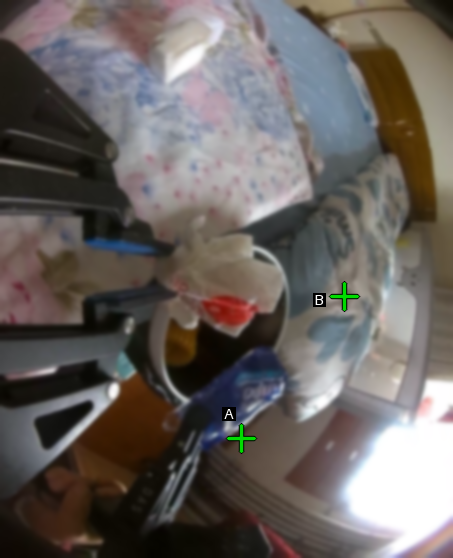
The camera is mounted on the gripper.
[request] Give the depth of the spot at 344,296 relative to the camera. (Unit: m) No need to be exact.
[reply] Looks like 0.40 meters.
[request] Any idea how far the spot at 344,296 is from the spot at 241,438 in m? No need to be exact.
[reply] approx 1.46 meters
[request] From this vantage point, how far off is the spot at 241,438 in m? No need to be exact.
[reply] Depth: 1.22 meters.
